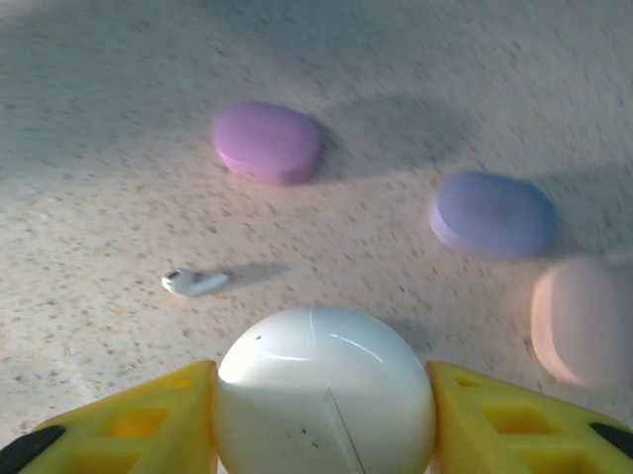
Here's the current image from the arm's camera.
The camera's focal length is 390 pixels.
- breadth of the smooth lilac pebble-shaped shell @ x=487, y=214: 42 millimetres.
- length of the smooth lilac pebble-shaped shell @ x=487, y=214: 60 millimetres.
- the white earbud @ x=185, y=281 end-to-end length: 30 millimetres.
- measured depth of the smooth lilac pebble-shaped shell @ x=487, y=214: 188 millimetres.
